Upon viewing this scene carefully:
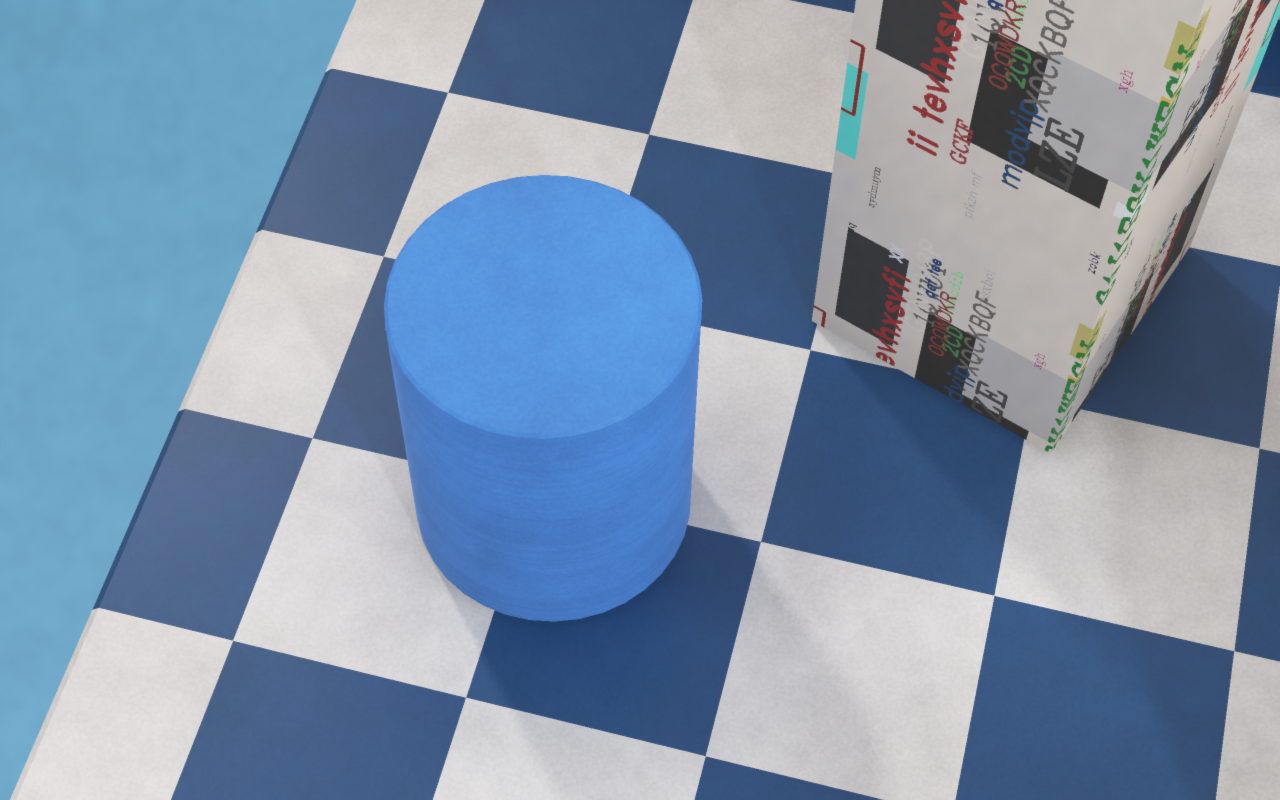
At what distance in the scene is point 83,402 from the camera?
1549mm

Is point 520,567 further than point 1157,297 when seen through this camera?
No

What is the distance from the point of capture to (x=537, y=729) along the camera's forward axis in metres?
0.460

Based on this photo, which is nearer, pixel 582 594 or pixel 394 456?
pixel 582 594

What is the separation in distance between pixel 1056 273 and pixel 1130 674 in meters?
0.091

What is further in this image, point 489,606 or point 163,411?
point 163,411

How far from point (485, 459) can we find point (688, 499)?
72 millimetres

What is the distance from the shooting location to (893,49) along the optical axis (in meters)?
0.423

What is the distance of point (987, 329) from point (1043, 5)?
0.101m

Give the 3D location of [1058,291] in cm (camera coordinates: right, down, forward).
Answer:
(8.7, -2.3, 44.9)

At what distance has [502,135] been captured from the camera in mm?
543

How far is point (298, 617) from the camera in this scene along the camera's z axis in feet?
1.552

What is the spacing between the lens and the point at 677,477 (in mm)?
450

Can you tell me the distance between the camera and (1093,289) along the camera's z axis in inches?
17.37

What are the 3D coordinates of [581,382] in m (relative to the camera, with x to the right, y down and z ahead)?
(-0.011, -0.003, 0.411)

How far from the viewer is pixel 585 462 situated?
41.5 centimetres

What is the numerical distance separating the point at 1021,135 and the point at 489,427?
0.118 metres
